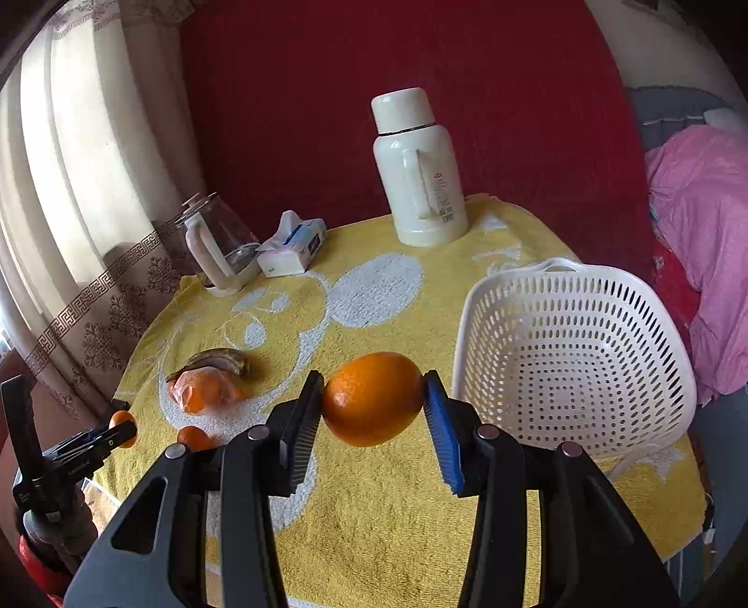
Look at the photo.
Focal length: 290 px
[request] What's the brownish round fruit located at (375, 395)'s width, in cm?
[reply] Around 4.3 centimeters.
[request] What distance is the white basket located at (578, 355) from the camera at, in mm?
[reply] Around 208 millimeters.
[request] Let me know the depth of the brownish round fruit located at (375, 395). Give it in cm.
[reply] Around 10.3 centimeters.
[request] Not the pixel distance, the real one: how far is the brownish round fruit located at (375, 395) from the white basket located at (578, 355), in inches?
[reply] Around 8.4 inches.
